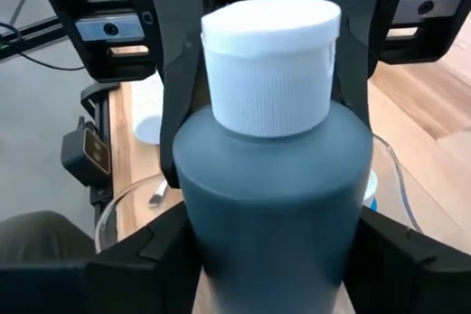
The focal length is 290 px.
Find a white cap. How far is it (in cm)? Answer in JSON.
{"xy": [268, 36], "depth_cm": 4.9}
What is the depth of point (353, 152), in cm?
6.0
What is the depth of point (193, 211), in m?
0.07
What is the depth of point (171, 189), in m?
0.30
